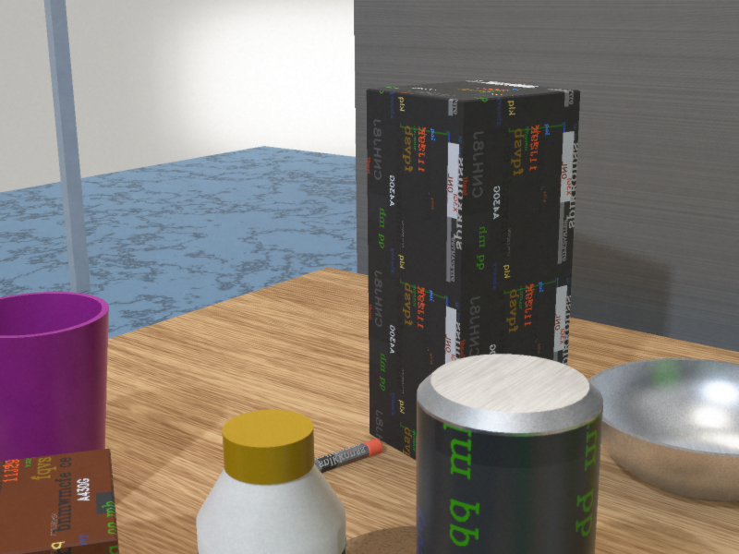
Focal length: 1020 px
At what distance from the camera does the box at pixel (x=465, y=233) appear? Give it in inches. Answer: 18.9 in
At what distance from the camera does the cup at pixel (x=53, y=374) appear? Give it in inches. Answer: 17.4 in
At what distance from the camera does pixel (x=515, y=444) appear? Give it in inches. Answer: 10.6 in
